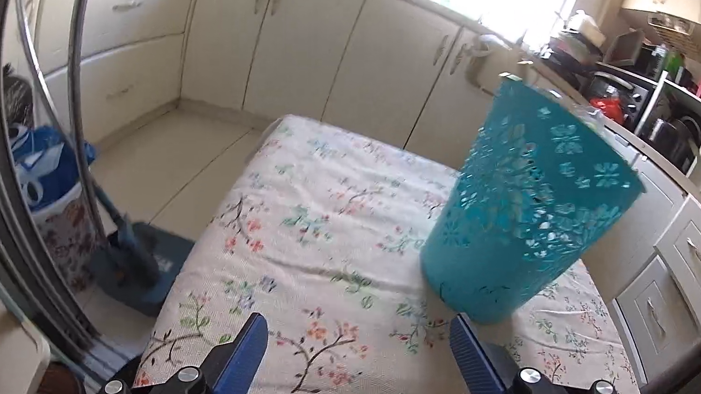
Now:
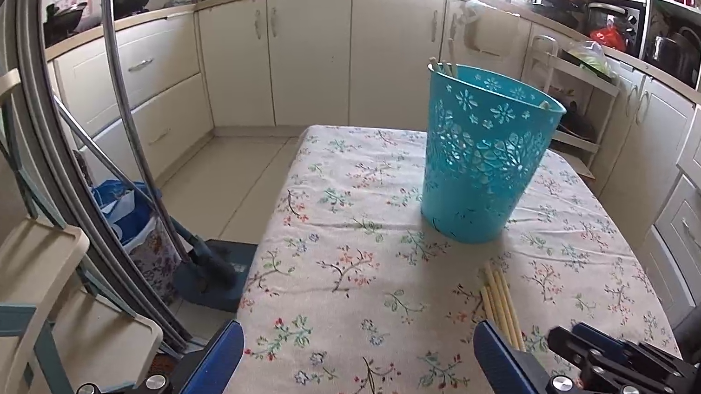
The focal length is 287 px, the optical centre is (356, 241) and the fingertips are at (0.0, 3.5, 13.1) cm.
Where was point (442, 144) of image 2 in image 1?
[501, 188]
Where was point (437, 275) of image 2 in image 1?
[445, 372]
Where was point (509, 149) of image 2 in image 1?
[590, 222]
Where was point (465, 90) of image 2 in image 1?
[571, 125]
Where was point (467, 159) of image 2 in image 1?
[534, 220]
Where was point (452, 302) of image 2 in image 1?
out of view
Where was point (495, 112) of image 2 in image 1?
[598, 170]
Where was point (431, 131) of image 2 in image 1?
[481, 165]
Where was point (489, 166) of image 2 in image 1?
[558, 237]
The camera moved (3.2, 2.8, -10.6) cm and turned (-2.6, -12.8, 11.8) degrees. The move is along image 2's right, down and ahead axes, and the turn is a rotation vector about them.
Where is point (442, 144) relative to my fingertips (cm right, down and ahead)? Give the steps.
In image 1: (501, 188)
Lens distortion: large, but it mostly cancels out here
With the camera's turn undone = (501, 188) rotated by (2.6, 12.8, -11.8) degrees = (577, 124)
Parallax in x = 577 - 442 = 135 px
Pixels from centre = 577 - 356 = 221 px
Depth = (focal length * move right - pixels from centre * move ahead) / parallax = (287 * 3.2 - 221 * (-10.6)) / 135 = (918.4 - (-2342.6)) / 135 = 3261 / 135 = 24.2 cm
Right of the camera: about 7.8 cm
Down from the camera: about -8.8 cm
From the fingertips = (right, down, depth) - fingertips = (7.8, -8.8, 24.2) - (0.0, 3.5, 13.1) = (7.8, -12.3, 11.1) cm
Between the fingers? no
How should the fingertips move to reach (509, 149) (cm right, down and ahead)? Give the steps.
In image 1: (590, 222)
Lens distortion: too large to triangulate
Depth: about 19.8 cm
Right of the camera: about 12.3 cm
Down from the camera: about -7.4 cm
From the fingertips = (right, down, depth) - fingertips = (12.3, -7.4, 19.8) - (0.0, 3.5, 13.1) = (12.3, -10.9, 6.7) cm
Between the fingers? no
